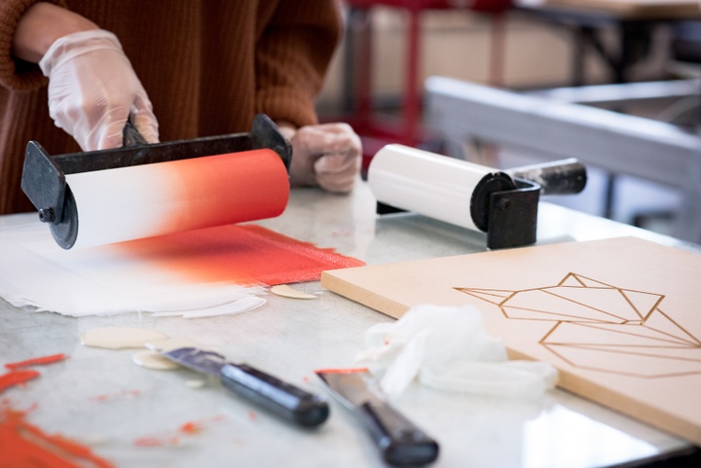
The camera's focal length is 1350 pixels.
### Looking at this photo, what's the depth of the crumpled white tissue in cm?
89.6

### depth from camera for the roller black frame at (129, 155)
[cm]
112.8

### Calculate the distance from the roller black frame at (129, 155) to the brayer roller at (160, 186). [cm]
5.2

